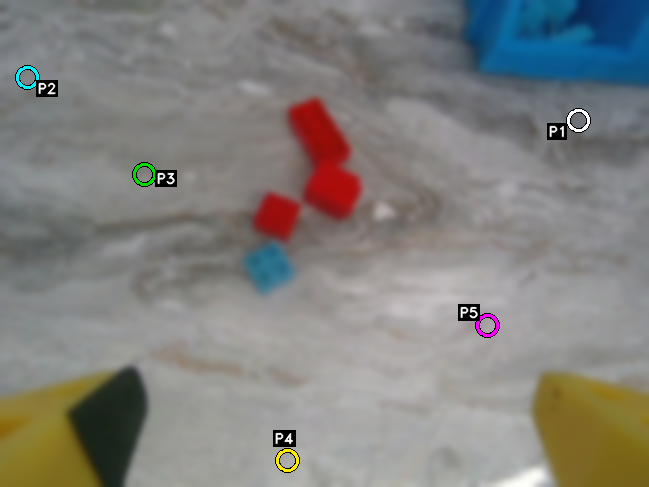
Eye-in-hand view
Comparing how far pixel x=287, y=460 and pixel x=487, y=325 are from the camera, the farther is pixel x=487, y=325.
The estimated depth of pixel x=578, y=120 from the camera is 43.5 cm.
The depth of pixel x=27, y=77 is 37.5 cm.
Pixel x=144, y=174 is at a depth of 35.7 cm.
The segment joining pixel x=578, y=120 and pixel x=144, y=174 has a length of 45.5 cm.
